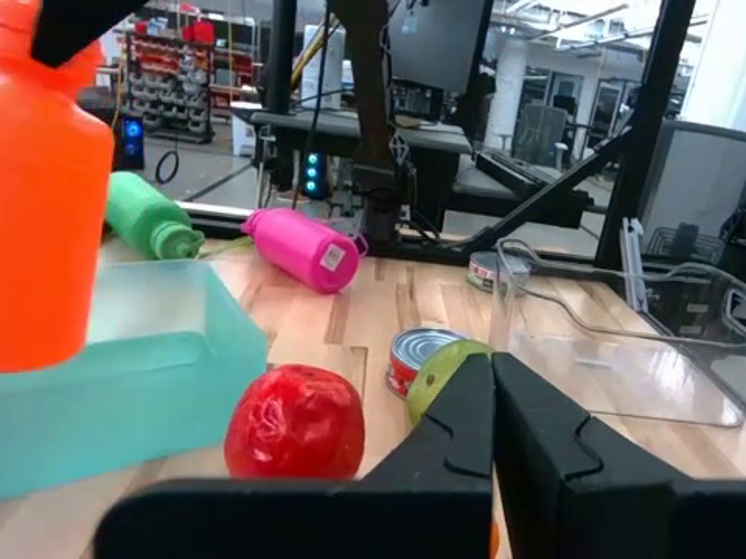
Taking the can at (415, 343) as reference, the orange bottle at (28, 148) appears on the left side in the photo.
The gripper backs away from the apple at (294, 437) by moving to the right.
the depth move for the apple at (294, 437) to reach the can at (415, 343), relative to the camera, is farther
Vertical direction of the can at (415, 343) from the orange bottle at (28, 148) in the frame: down
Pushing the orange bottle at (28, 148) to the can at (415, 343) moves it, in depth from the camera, farther
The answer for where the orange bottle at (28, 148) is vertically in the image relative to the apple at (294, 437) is up.
